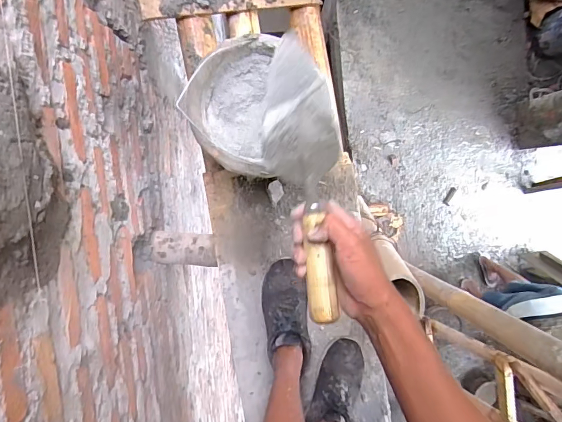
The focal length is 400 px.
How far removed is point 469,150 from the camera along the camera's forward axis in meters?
2.665

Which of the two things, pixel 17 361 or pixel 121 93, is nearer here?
pixel 17 361

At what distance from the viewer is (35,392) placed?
1.555 feet

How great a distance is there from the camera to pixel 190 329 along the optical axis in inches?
49.68

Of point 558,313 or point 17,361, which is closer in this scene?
point 17,361

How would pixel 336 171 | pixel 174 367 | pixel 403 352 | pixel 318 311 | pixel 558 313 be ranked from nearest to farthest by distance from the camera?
pixel 403 352 → pixel 318 311 → pixel 336 171 → pixel 174 367 → pixel 558 313

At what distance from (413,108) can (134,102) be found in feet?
7.036

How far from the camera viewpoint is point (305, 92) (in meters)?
0.455

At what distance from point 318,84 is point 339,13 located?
2414mm

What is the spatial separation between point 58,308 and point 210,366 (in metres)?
1.077

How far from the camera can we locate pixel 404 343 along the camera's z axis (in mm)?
384

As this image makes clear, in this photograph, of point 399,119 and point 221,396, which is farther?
point 399,119

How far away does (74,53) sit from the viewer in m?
0.652

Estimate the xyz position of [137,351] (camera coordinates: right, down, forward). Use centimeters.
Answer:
(-28.4, 27.8, 79.5)

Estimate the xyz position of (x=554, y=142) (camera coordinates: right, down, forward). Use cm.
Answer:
(147.8, -37.1, 216.8)

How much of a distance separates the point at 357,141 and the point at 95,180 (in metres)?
2.240

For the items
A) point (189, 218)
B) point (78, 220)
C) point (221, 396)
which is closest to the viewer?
point (78, 220)

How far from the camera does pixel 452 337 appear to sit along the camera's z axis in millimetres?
2152

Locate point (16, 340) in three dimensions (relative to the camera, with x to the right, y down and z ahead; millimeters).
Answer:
(-297, 146, 451)

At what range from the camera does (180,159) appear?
1.347 metres

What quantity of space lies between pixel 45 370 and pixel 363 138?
96.71 inches

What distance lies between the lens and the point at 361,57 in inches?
103.10

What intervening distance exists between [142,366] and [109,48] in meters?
0.638
